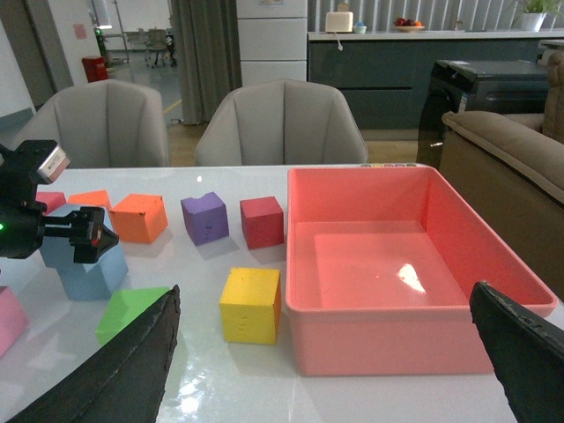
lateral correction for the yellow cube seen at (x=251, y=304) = left
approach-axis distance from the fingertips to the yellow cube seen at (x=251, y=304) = 20.3 centimetres
